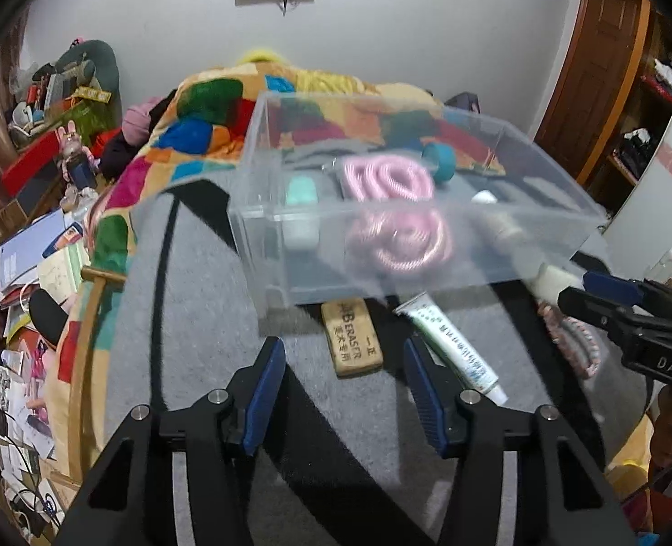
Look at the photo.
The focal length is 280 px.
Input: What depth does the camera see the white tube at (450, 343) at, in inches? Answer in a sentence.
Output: The camera sees the white tube at (450, 343) at a depth of 5.4 inches.
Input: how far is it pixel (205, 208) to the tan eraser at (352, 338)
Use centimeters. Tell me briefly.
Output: Pixel (205, 208) and the tan eraser at (352, 338) are 15.6 centimeters apart.
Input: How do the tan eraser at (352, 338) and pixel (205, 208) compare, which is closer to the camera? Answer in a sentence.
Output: Of the tan eraser at (352, 338) and pixel (205, 208), the camera is closer to the tan eraser at (352, 338).
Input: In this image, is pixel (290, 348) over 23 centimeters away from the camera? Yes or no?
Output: no
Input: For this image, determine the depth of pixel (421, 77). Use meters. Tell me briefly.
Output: The camera is separated from pixel (421, 77) by 1.388 meters.
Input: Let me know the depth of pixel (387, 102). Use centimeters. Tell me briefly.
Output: Pixel (387, 102) is at a depth of 20.4 centimeters.
